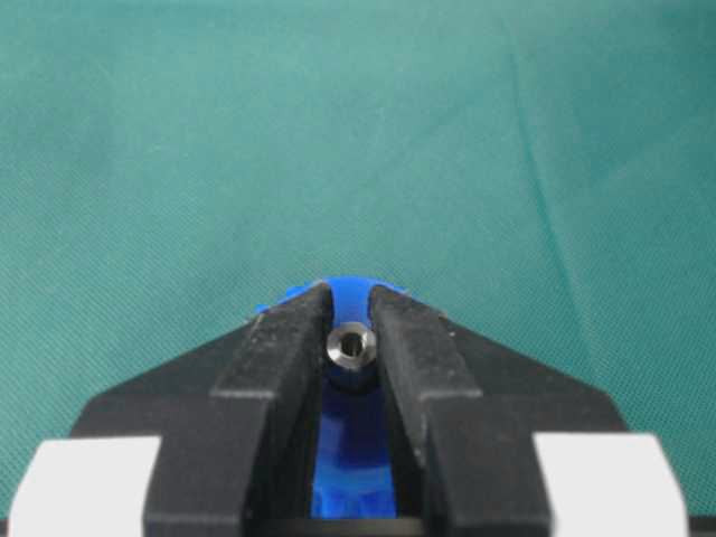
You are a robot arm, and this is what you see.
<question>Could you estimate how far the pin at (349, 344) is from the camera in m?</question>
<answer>0.159 m</answer>
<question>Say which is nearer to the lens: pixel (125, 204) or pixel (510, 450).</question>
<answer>pixel (510, 450)</answer>
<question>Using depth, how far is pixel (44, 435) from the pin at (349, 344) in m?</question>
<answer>0.095 m</answer>
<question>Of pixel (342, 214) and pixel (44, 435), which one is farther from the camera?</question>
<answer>pixel (342, 214)</answer>
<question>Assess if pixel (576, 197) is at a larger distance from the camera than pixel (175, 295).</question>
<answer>yes</answer>
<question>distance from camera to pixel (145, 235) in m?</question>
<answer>0.230 m</answer>
